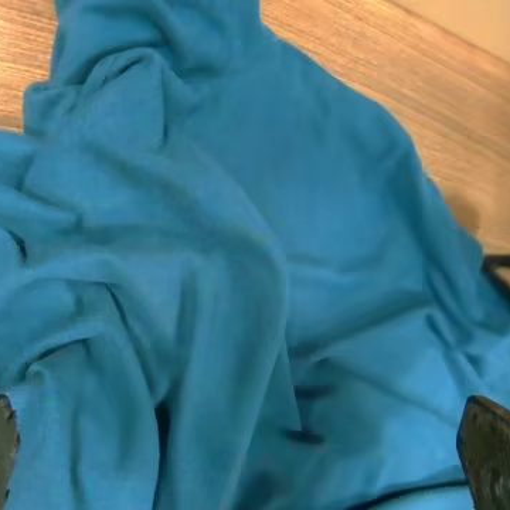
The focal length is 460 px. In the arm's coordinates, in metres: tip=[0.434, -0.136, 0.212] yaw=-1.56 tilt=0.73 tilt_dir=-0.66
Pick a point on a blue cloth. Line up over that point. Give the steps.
Blue cloth: pixel (179, 264)
Going straight down, the gripper lands at: (72, 340)
Error right in the image ≈ 0.061 m
Error up in the image ≈ 0.046 m
Image right, in the arm's axes = (cos(yaw), sin(yaw)) = (cos(-1.56), sin(-1.56)) = (0.011, -1.000)
Image up, in the arm's axes = (-sin(yaw), cos(yaw)) = (1.000, 0.011)
Move = error right × image right + error up × image up = 0.061 × (0.011, -1.000) + 0.046 × (1.000, 0.011) = (0.047, -0.060) m
New position = tip + move = (0.434, -0.136) + (0.047, -0.060) = (0.481, -0.196) m
Distance to move = √(0.047² + (-0.060)²) = 0.076 m
Lined up before moving (within 0.02 m)? 0.076 ≥ 0.02, so no
